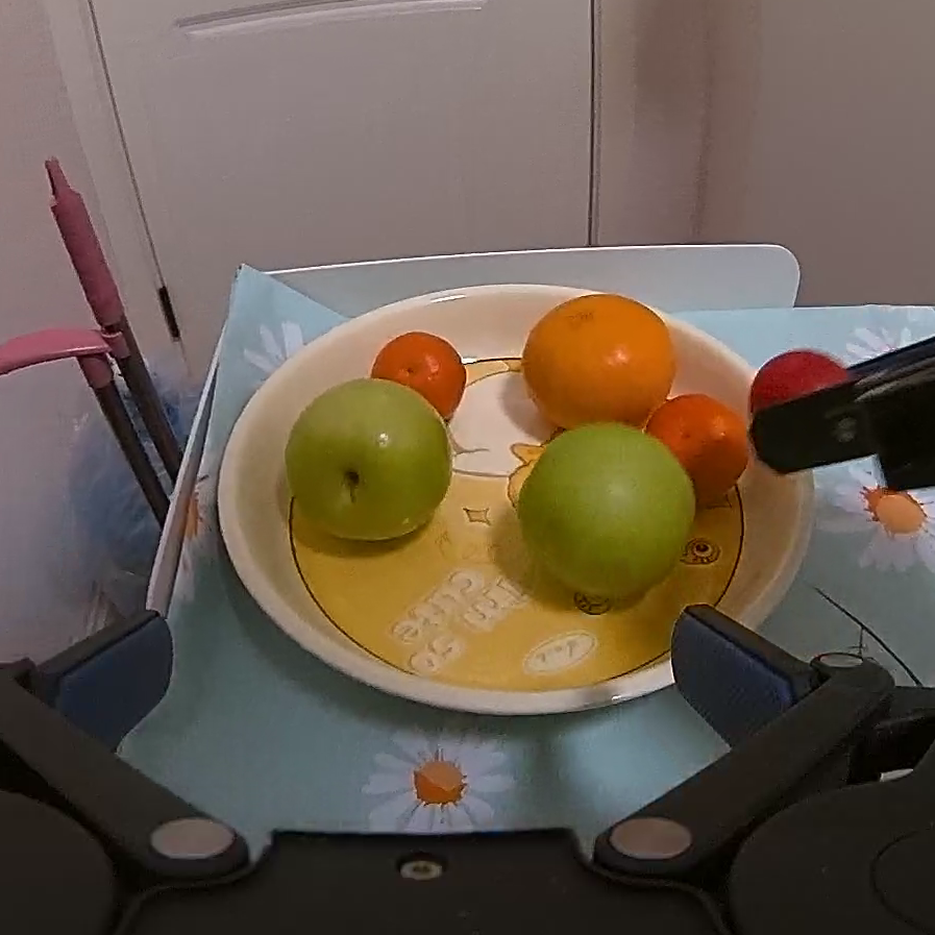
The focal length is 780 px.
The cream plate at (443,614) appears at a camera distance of 24 centimeters.
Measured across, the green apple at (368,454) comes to 5 centimeters.
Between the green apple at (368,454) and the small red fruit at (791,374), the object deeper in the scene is the green apple.
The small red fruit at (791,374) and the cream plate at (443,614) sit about 13 centimeters from each other.
